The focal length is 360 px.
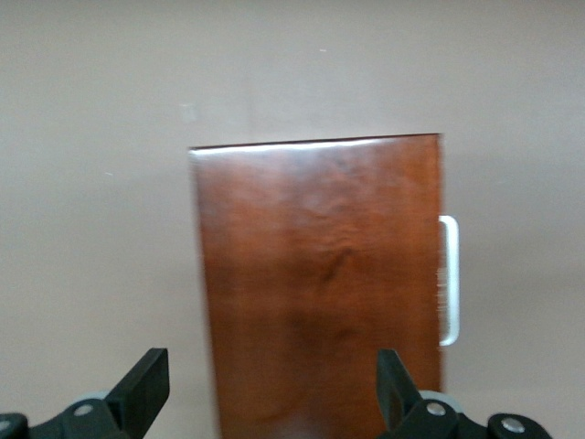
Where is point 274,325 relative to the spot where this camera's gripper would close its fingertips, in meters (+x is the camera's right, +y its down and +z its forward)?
(-0.012, 0.047, 0.217)

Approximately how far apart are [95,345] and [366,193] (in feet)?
1.770

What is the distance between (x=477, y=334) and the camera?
59.8 cm

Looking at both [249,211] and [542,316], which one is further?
[542,316]

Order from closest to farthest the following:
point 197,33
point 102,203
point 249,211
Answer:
1. point 249,211
2. point 197,33
3. point 102,203

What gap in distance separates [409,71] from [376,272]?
346mm

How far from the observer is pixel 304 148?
14.18 inches

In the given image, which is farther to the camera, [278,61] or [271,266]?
[278,61]

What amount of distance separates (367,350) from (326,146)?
223mm

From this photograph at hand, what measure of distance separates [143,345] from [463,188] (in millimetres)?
595

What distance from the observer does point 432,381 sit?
1.275ft

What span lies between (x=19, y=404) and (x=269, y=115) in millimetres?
662

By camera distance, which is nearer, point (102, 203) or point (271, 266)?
point (271, 266)

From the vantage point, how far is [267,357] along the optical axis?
0.386 meters

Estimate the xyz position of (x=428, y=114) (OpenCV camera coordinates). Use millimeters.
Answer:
(208, -170, 553)

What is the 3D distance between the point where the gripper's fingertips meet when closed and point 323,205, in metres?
0.220

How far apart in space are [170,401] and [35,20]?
65.4cm

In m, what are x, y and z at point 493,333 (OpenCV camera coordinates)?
(0.336, 0.187, 0.598)

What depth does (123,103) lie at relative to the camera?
1.823 ft

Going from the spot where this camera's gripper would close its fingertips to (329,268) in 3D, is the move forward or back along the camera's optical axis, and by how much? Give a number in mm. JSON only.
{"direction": "forward", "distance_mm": 209}

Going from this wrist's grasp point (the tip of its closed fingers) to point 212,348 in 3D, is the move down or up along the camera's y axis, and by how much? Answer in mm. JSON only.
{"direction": "down", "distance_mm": 75}

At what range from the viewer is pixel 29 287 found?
594 mm

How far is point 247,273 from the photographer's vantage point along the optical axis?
0.374m

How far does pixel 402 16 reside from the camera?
53.5 centimetres

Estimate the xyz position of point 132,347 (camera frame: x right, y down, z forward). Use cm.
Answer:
(-28.1, 21.3, 60.6)

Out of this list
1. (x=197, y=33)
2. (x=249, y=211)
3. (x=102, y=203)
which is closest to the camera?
(x=249, y=211)

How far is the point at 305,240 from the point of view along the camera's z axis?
0.370 meters
